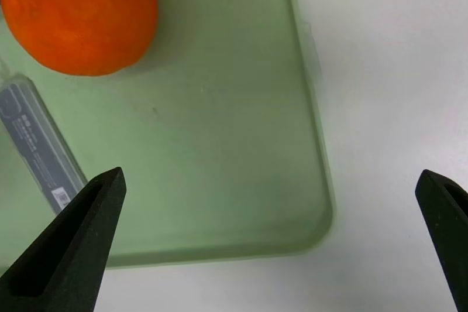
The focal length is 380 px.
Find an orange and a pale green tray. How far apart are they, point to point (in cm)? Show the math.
Orange: at (81, 26), depth ≈ 17.8 cm
Pale green tray: at (200, 118), depth ≈ 25.2 cm
Difference across the image ≈ 5.7 cm
Depth difference = 25.2 − 17.8 = 7.4 cm
Distance = √(difference across the image² + depth difference²) = √(5.7² + 7.4²) = 9.3 cm
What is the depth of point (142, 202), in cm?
29.4
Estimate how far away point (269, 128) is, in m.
0.242
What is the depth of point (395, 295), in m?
0.265
